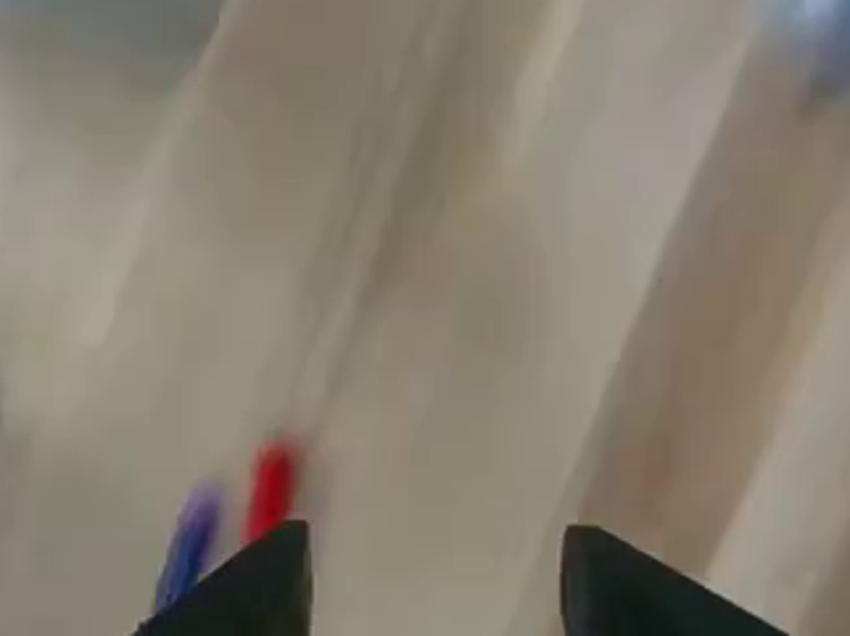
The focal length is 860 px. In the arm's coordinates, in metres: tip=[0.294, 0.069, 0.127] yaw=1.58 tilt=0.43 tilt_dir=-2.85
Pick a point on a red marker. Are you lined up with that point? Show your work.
Red marker: at (267, 484)
Where the gripper would land: (471, 523)
Error right in the image: about -0.055 m
Error up in the image: about 0.011 m
Image right, in the arm's axes = (cos(yaw), sin(yaw)) = (cos(1.58), sin(1.58)) = (-0.009, 1.000)
Image up, in the arm's axes = (-sin(yaw), cos(yaw)) = (-1.000, -0.009)
Move = error right * image right + error up * image up = -0.055 * (-0.009, 1.000) + 0.011 * (-1.000, -0.009) = (-0.011, -0.055) m
Target = tip + move = (0.294, 0.069) + (-0.011, -0.055) = (0.283, 0.014) m
Distance to move = sqrt((-0.011)^2 + (-0.055)^2) = 0.056 m
Lined up (within 0.02 m)? 0.056 >= 0.02, so no
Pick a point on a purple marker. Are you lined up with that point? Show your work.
Purple marker: at (186, 544)
Where the gripper would land: (471, 523)
Error right in the image: about -0.079 m
Error up in the image: about -0.006 m
Image right, in the arm's axes = (cos(yaw), sin(yaw)) = (cos(1.58), sin(1.58)) = (-0.009, 1.000)
Image up, in the arm's axes = (-sin(yaw), cos(yaw)) = (-1.000, -0.009)
Move = error right * image right + error up * image up = -0.079 * (-0.009, 1.000) + (-0.006) * (-1.000, -0.009) = (0.007, -0.079) m
Target = tip + move = (0.294, 0.069) + (0.007, -0.079) = (0.301, -0.010) m
Distance to move = sqrt(0.007^2 + (-0.079)^2) = 0.079 m
Lined up (within 0.02 m)? 0.079 >= 0.02, so no
